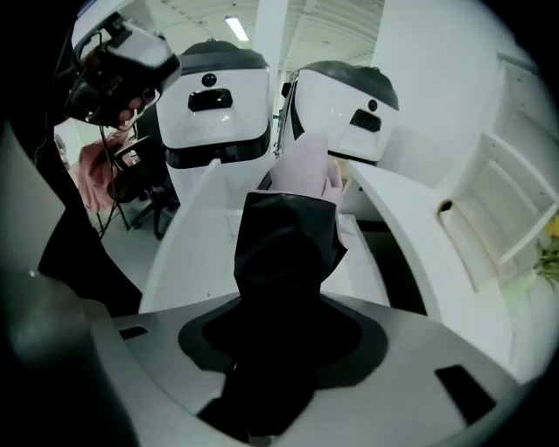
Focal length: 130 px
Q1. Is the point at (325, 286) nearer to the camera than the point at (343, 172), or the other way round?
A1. the point at (325, 286)

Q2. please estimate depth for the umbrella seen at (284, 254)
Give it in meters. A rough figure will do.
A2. approx. 0.08 m

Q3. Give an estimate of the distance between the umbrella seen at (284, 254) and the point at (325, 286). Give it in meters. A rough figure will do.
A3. approx. 0.23 m

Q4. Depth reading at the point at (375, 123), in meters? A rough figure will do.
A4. approx. 0.46 m

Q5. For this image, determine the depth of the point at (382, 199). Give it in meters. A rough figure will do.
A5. approx. 0.16 m

